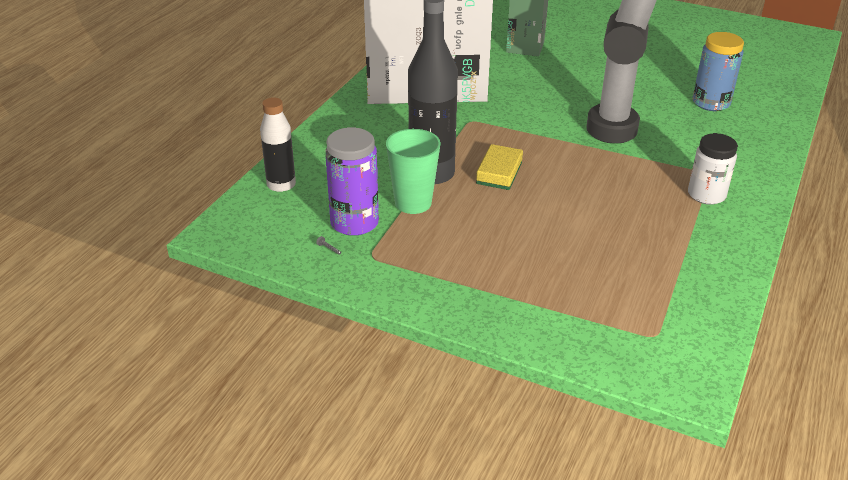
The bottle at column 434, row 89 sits 1.39 m from the camera.
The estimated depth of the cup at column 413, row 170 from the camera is 1.38 m.
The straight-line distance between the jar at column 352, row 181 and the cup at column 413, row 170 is 0.10 m.
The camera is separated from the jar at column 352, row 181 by 1.33 m.
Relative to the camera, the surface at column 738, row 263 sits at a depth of 1.36 m.
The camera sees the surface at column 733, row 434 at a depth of 2.27 m.
